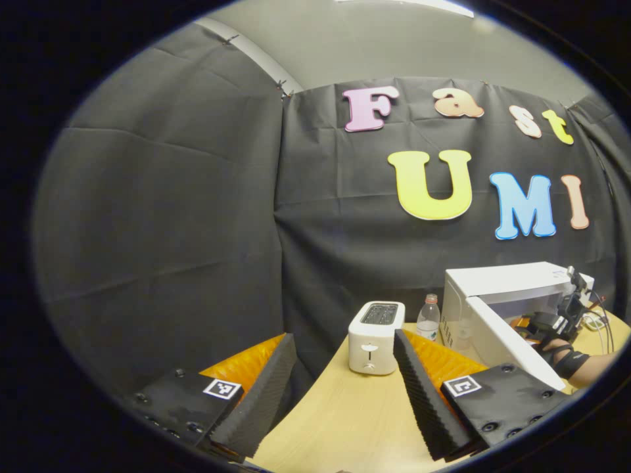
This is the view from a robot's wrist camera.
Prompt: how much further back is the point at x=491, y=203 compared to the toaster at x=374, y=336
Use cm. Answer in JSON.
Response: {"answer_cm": 19.4}

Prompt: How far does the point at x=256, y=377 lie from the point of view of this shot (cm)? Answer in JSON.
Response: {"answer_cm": 8.4}

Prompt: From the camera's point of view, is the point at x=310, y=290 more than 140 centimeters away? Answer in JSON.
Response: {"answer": false}

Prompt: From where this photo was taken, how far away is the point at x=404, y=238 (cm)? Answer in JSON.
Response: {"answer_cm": 73.7}

